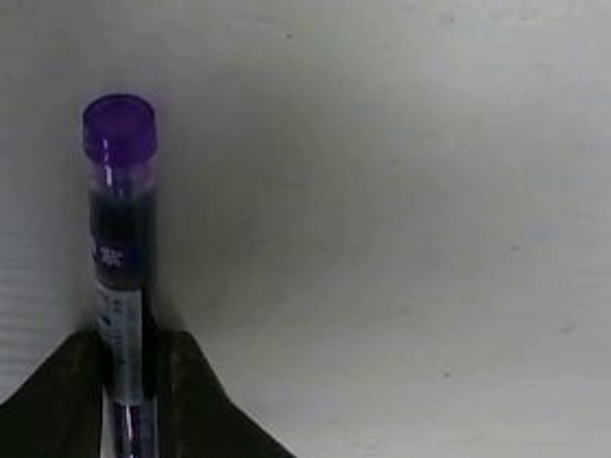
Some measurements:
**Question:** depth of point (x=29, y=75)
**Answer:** 10.3 cm

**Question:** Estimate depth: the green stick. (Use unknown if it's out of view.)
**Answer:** unknown

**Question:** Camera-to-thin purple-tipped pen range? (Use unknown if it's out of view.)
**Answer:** 12.0 cm

